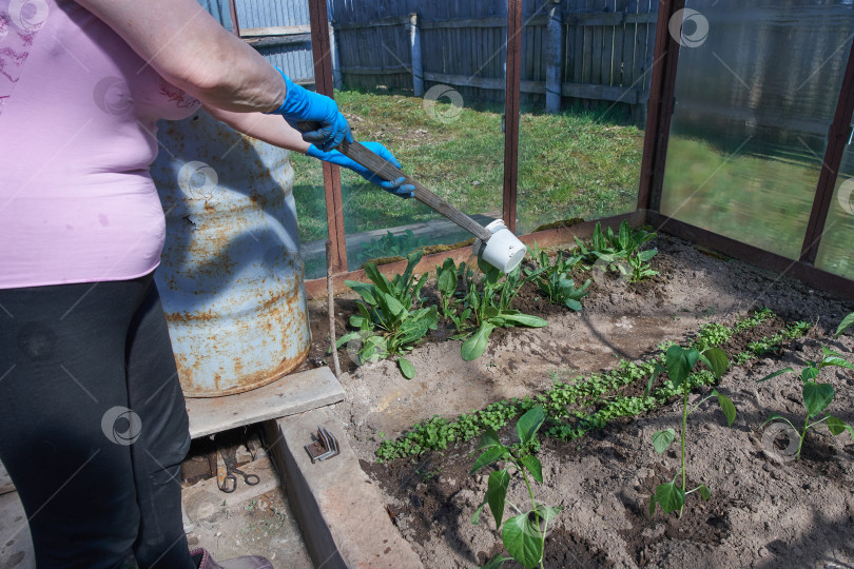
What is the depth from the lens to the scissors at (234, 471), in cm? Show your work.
Edge pixels: (235, 449), (235, 491)
Actual size across the view: about 16.3 cm
Size in the image = 491 - 449 = 42 px
Focal length: about 610 px
Distance from the camera = focal length * actual size / size in the image = 610 * 16.3 / 42 = 236.7 cm
